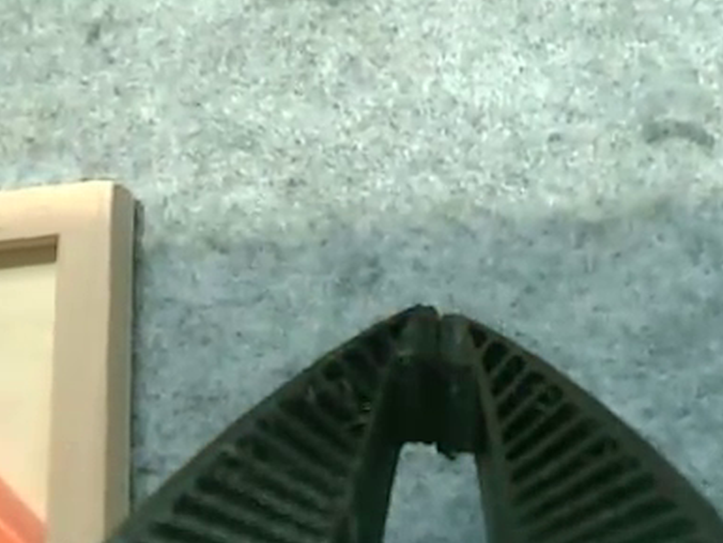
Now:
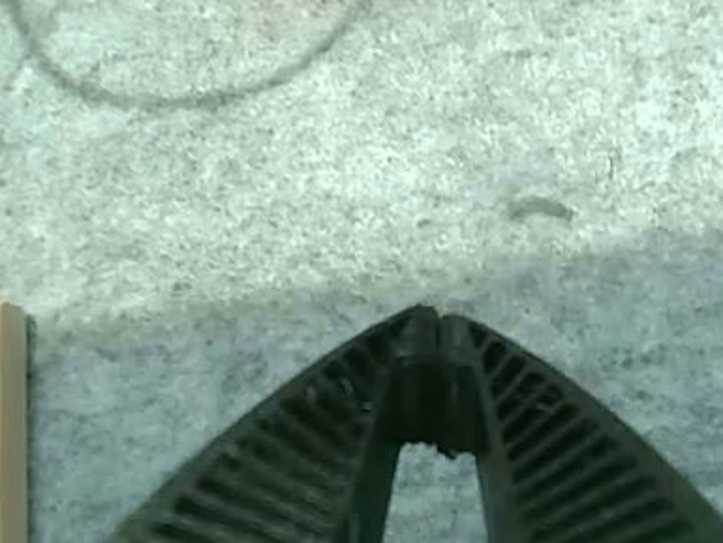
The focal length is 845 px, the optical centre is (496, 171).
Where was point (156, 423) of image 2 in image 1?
[266, 320]
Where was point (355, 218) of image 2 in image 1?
[482, 127]
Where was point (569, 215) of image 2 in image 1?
[711, 142]
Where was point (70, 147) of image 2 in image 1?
[183, 29]
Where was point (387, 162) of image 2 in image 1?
[518, 71]
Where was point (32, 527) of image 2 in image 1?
[136, 413]
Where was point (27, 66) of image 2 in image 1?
out of view
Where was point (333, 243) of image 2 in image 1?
[457, 151]
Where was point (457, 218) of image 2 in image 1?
[590, 136]
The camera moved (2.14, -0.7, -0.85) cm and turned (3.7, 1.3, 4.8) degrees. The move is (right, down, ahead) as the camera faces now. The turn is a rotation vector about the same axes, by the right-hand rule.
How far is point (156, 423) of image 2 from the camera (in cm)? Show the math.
Same point in image 1: (266, 320)
Lens distortion: small
Without the rotation = (266, 320) rotated by (-3.7, -1.3, -4.8) degrees = (258, 398)
Parallax in x = 258 - 156 = 102 px
Pixels from centre = 258 - 496 = -238 px
Depth = (focal length · move right - pixels from centre · move ahead) / parallax = (845 · 2.14 - (-238) · (-0.85)) / 102 = (1808.3 - 202.3) / 102 = 1606 / 102 = 15.7 cm
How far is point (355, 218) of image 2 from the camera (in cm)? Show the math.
Same point in image 1: (482, 127)
Lens distortion: small
Without the rotation = (482, 127) rotated by (-3.7, -1.3, -4.8) degrees = (462, 184)
Parallax in x = 462 - 355 = 107 px
Pixels from centre = 462 - 496 = -34 px
Depth = (focal length · move right - pixels from centre · move ahead) / parallax = (845 · 2.14 - (-34) · (-0.85)) / 107 = (1808.3 - 28.9) / 107 = 1779.4 / 107 = 16.6 cm
